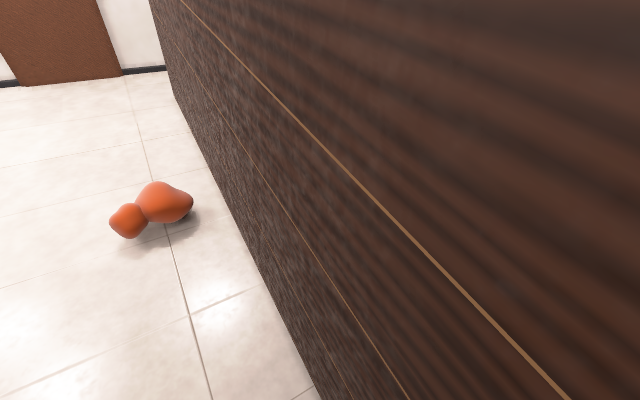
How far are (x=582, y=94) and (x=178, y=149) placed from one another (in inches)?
109.69

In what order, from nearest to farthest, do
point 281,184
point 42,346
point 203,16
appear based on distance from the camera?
point 281,184 → point 203,16 → point 42,346

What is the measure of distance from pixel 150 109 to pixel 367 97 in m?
3.25

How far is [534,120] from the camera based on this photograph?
0.26 metres

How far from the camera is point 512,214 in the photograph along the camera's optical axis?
300 millimetres

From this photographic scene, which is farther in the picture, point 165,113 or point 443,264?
point 165,113

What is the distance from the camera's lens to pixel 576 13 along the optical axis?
214 millimetres

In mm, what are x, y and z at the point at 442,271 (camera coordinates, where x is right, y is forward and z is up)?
(172, 413, -100)

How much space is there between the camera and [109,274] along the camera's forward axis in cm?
168.0

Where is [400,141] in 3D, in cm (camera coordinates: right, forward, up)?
(11.2, 40.9, 8.1)

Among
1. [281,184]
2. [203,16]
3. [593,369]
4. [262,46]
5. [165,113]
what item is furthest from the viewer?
[165,113]

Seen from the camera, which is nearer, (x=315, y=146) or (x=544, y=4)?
(x=544, y=4)

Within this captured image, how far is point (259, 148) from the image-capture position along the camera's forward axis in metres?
1.01

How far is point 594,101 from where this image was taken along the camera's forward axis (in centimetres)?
22.0

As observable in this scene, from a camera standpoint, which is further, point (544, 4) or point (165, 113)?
point (165, 113)

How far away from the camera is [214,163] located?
206.8cm

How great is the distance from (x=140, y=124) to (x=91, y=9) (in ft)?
4.58

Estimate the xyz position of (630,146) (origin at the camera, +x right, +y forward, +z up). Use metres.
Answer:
(0.221, 0.210, 0.038)

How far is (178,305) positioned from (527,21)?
5.855 feet

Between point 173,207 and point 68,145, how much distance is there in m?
1.51

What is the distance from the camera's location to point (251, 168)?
118.8 centimetres

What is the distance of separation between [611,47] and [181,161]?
8.691 feet

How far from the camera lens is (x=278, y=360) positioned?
1.43 m
